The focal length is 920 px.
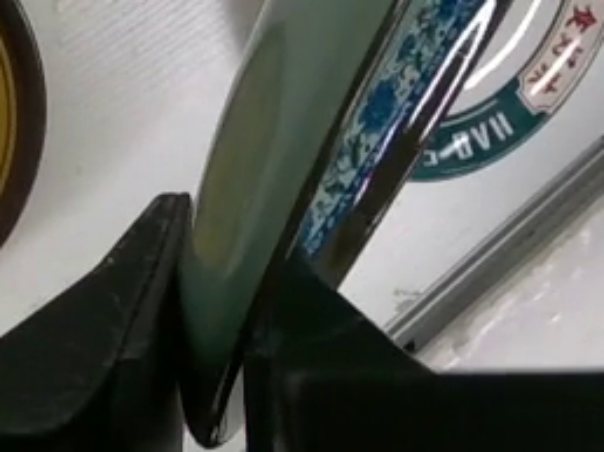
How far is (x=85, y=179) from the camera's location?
0.31m

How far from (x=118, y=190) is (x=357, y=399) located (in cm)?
29.5

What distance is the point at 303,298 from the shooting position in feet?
0.33

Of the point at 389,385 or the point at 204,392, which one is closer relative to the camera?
the point at 389,385

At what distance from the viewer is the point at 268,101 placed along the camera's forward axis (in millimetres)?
98

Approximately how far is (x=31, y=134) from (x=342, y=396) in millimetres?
262

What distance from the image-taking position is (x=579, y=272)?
0.49 m

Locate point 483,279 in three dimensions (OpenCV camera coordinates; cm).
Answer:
(8.7, 2.5, 45.2)

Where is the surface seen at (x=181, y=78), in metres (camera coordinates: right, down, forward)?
(-0.042, -0.052, 0.317)

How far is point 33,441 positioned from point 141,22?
0.893 feet

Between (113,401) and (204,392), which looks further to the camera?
(204,392)

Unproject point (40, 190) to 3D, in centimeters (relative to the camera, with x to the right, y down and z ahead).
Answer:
(-8.8, -1.2, 30.5)

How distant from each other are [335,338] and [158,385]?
0.057ft

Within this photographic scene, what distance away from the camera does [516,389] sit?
3.5 centimetres

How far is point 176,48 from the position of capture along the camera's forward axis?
0.31m

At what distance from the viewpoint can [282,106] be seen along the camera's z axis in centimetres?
9.7

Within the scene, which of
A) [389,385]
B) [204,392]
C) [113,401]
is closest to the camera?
[389,385]

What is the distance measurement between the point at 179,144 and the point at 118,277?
225 mm

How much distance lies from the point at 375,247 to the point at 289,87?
1.011 feet

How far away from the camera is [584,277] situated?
0.49 metres

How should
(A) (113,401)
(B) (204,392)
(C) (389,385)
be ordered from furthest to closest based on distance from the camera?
(B) (204,392), (A) (113,401), (C) (389,385)

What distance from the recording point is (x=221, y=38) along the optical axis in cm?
31.9
